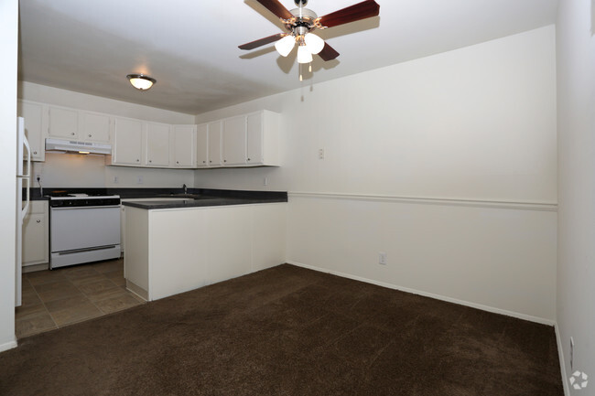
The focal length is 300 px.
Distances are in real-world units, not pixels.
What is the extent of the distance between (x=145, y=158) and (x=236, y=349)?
3885mm

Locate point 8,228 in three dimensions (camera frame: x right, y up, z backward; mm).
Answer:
(-1866, -195, -1930)

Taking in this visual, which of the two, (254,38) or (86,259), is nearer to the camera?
(254,38)

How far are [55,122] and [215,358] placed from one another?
3.94 metres

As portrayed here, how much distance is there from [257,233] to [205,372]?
2165 mm

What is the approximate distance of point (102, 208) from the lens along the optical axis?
13.8ft

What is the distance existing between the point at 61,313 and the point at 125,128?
297 centimetres

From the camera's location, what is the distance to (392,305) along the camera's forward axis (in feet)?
9.13

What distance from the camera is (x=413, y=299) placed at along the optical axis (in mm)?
2924

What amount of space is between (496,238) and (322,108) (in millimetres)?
2369

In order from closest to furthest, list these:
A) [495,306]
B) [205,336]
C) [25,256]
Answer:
1. [205,336]
2. [495,306]
3. [25,256]

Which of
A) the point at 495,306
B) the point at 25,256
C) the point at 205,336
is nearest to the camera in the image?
the point at 205,336

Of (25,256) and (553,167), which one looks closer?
(553,167)

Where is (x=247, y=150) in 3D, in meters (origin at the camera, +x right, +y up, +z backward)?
(-0.72, 0.68, -4.29)

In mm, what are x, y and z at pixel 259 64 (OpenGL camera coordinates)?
(-412, 1450, -3240)

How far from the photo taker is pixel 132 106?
16.0 feet

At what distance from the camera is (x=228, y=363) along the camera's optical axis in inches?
73.4

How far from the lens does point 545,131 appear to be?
7.86 ft

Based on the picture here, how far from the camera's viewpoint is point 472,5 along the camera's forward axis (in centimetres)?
214

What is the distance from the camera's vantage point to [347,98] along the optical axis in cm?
354

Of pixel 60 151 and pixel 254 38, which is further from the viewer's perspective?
pixel 60 151

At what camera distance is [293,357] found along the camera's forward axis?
193 centimetres

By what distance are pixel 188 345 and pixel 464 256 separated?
2.47 metres
